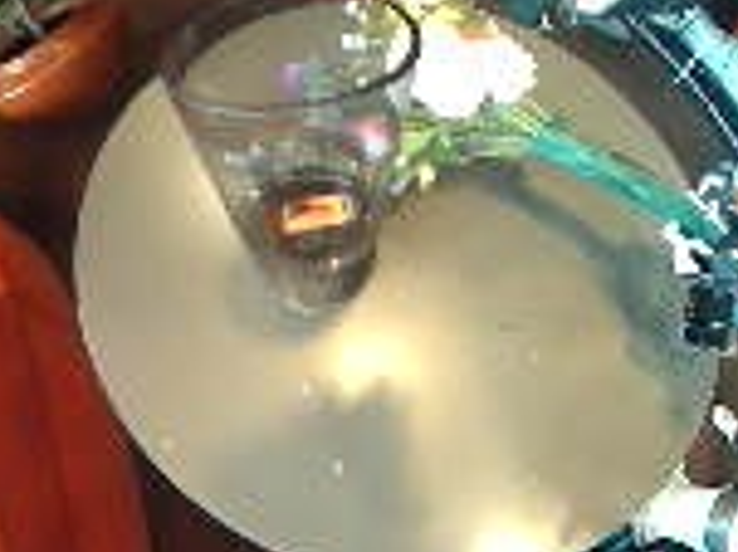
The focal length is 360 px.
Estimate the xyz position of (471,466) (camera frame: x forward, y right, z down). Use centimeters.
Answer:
(32.5, 10.8, 18.3)

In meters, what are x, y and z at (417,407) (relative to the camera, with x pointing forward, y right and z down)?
(0.344, 0.050, 0.126)

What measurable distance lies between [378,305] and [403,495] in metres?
0.196

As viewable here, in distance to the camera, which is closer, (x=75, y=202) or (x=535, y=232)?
(x=535, y=232)

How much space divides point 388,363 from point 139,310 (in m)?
0.271

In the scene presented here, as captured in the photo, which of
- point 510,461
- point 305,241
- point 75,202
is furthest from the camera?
point 75,202

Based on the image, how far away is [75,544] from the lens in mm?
484

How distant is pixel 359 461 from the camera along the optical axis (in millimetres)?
317

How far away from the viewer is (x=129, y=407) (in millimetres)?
317

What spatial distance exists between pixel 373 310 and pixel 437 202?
0.153 metres

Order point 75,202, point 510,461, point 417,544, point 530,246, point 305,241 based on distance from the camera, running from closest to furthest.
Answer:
point 305,241
point 417,544
point 510,461
point 530,246
point 75,202

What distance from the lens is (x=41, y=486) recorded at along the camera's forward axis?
48.5 cm

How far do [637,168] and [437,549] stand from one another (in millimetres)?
627

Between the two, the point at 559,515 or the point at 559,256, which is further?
the point at 559,256

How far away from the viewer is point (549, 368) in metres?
0.376

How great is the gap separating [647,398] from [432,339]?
0.947 ft

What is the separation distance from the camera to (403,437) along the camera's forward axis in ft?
1.086

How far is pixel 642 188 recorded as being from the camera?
0.351 metres

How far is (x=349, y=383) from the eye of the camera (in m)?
0.348

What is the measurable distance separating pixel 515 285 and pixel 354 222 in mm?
240

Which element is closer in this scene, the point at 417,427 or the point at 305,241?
the point at 305,241

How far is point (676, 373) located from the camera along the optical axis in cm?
39.5

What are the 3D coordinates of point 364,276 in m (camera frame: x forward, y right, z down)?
(0.361, -0.005, 0.000)
